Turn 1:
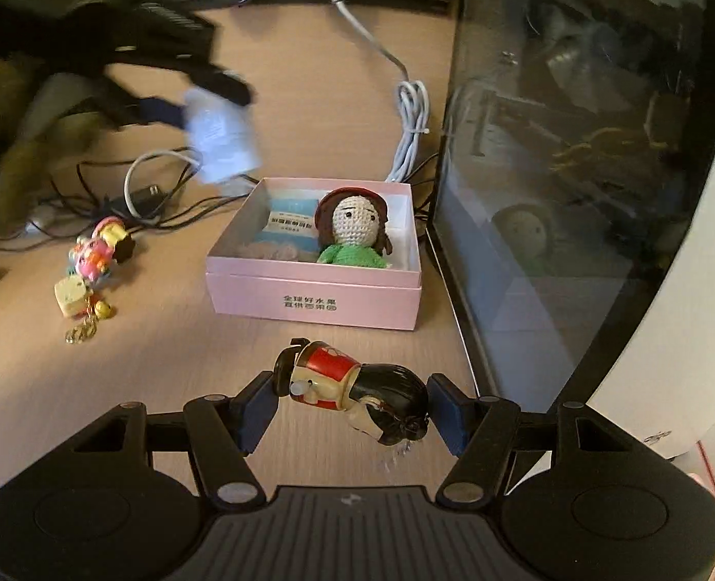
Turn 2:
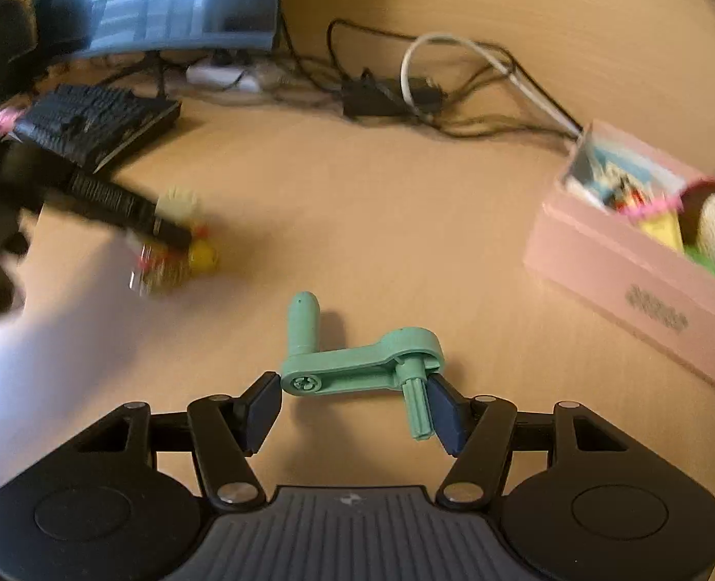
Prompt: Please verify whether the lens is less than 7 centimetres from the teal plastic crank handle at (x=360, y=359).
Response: no

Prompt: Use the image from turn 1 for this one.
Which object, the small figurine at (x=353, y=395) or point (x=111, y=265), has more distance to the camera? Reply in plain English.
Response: In terms of distance to the camera, between the small figurine at (x=353, y=395) and point (x=111, y=265) the larger belongs to point (x=111, y=265).

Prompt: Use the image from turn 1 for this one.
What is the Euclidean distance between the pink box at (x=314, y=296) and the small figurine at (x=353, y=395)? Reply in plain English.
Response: The 3D distance between the pink box at (x=314, y=296) and the small figurine at (x=353, y=395) comes to 23.0 centimetres.

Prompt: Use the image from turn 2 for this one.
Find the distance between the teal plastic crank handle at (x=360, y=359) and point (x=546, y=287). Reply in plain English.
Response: The estimated distance from point (x=546, y=287) to the teal plastic crank handle at (x=360, y=359) is 16.1 centimetres.

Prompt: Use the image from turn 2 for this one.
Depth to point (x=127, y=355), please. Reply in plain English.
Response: From the lens, point (x=127, y=355) is about 19.5 centimetres away.

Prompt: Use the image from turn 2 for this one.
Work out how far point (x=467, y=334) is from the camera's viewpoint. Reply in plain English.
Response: From the lens, point (x=467, y=334) is about 21.4 centimetres away.

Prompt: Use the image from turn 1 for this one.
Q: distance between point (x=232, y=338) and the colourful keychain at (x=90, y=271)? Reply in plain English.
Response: The Euclidean distance from point (x=232, y=338) to the colourful keychain at (x=90, y=271) measures 18.5 centimetres.

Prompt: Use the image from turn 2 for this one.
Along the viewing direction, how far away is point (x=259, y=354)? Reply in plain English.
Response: From where the picture was taken, point (x=259, y=354) is about 20.1 centimetres away.

